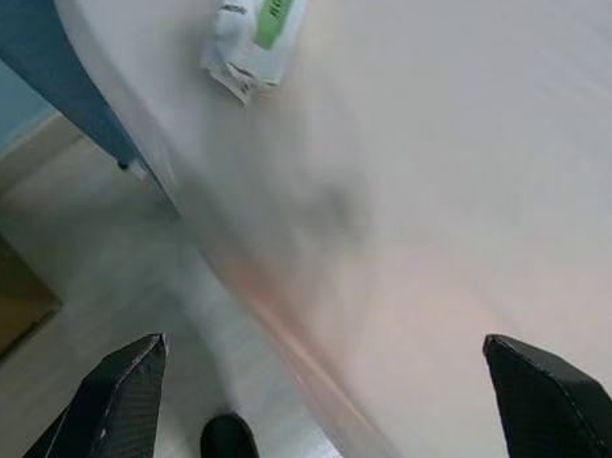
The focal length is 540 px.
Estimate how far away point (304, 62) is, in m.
0.292
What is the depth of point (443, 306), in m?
0.253
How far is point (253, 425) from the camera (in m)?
0.676
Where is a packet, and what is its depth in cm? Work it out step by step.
Position in the image: (253, 27)
Opposite edges: (216, 19), (293, 42)
Span in pixels = sqrt((293 - 216)^2 + (42 - 19)^2) = 80 px
True span: about 4.3 cm
Depth = focal length * true span / span in pixels = 540 * 4.3 / 80 = 29.0 cm
